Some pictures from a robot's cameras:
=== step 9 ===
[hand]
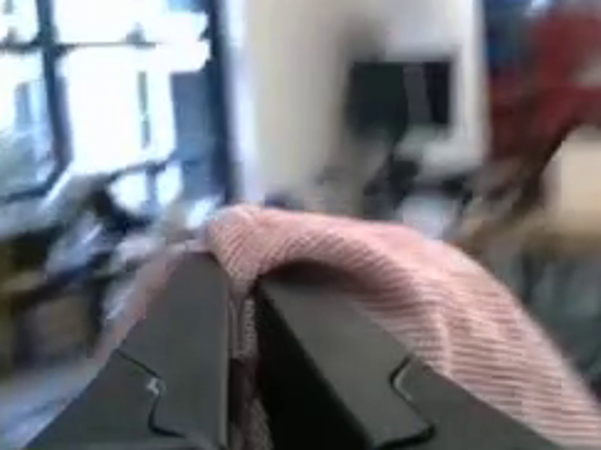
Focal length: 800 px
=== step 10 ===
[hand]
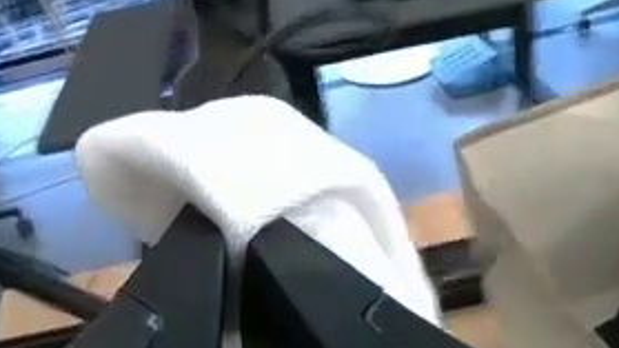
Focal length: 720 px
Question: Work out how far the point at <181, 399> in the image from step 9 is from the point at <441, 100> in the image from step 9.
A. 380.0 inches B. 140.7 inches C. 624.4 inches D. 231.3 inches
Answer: B

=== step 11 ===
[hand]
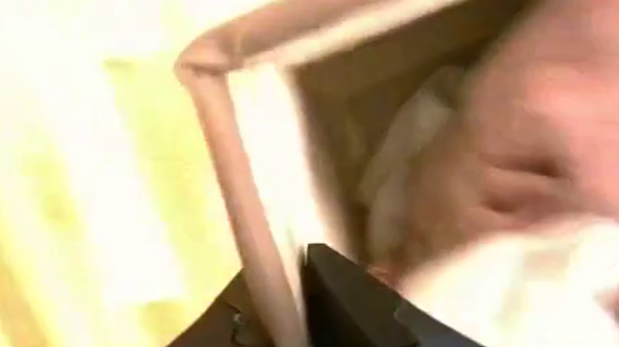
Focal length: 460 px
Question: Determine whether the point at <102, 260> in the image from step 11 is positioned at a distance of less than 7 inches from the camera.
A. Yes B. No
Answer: B

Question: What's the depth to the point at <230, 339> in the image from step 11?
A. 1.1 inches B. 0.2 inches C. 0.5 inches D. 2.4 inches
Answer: D

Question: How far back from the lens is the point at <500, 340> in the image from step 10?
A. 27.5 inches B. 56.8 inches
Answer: A

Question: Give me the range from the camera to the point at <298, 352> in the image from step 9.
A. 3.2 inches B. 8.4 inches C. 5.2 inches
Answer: A

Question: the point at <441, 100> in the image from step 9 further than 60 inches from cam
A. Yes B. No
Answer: A

